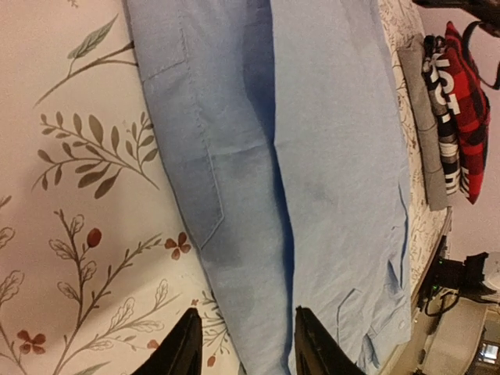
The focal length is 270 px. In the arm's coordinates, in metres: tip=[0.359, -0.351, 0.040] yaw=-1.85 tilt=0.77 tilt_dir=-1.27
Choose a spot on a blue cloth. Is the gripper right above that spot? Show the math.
Blue cloth: pixel (289, 177)
Going straight down, the gripper lands at: (199, 285)
Error right in the picture ≈ 0.039 m
Error up in the picture ≈ 0.053 m
Picture right, in the arm's axes = (cos(yaw), sin(yaw)) = (cos(-1.85), sin(-1.85)) = (-0.276, -0.961)
Picture up, in the arm's axes = (-sin(yaw), cos(yaw)) = (0.961, -0.276)
Move = error right × picture right + error up × picture up = 0.039 × (-0.276, -0.961) + 0.053 × (0.961, -0.276) = (0.040, -0.052) m
Goal = tip + move = (0.359, -0.351) + (0.040, -0.052) = (0.399, -0.403) m
Length of the move = √(0.040² + (-0.052)²) = 0.066 m
Lined up (within 0.02 m)? 0.066 ≥ 0.02, so no
